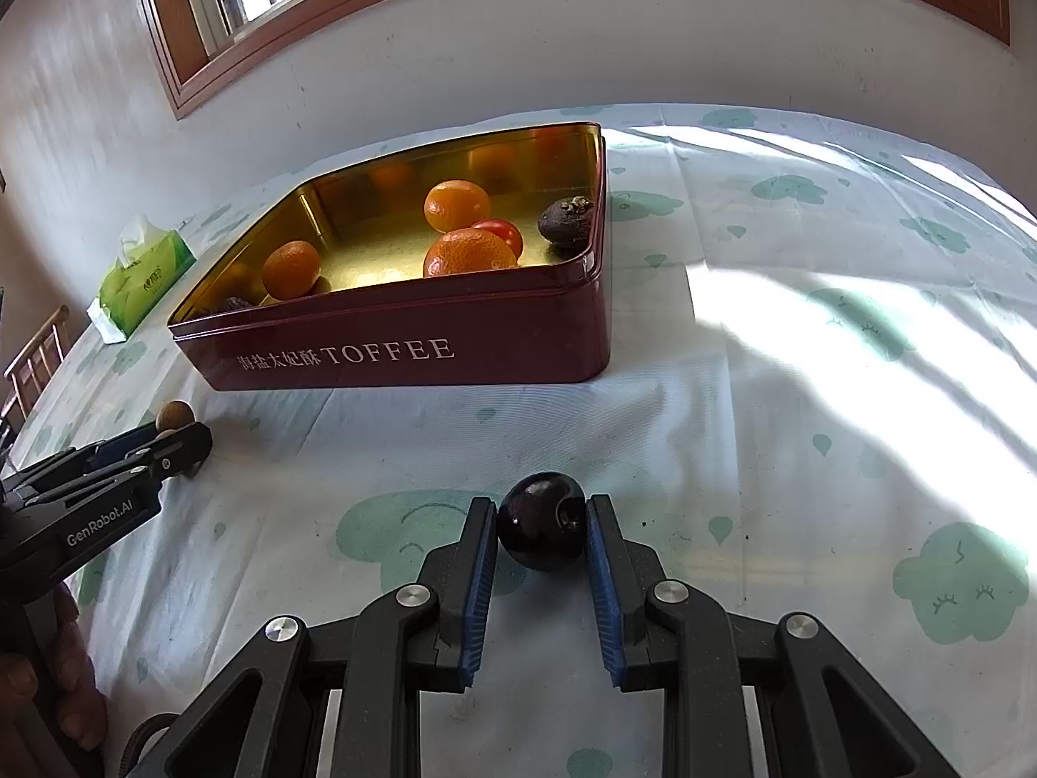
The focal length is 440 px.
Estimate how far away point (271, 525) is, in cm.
14.4
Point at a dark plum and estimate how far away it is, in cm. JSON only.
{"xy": [543, 529], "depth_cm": 10.9}
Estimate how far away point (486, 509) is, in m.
0.11
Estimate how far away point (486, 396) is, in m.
0.17
